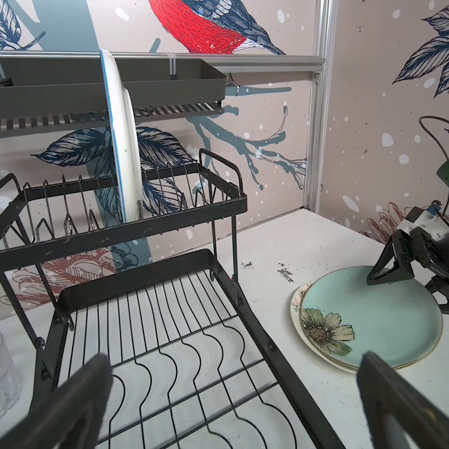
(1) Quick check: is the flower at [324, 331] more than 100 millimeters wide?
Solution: no
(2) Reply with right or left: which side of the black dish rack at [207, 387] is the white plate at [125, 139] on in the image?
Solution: left
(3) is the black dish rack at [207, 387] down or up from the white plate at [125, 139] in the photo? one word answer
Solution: down
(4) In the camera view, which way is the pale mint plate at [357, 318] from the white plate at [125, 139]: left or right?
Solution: right
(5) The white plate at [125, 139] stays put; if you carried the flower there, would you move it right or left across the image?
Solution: left
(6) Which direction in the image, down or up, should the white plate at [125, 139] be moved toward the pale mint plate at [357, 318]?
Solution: down
